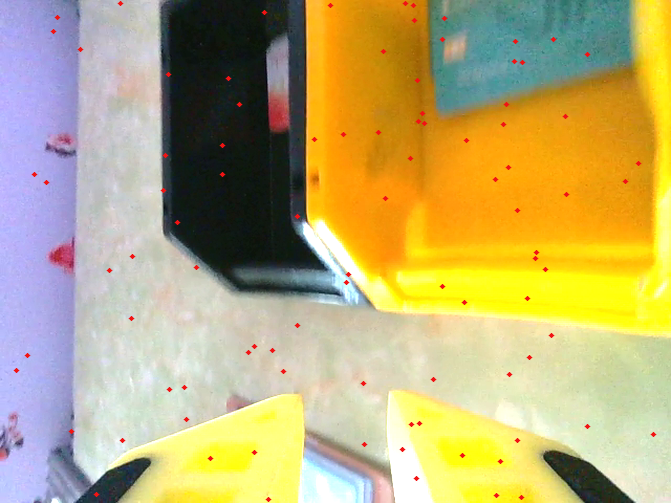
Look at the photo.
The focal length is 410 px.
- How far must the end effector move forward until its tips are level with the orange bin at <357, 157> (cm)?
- Still 10.7 centimetres.
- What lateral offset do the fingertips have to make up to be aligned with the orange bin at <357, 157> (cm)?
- About 0.6 centimetres right, I think.
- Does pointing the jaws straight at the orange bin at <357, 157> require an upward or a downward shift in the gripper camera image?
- Shift up.
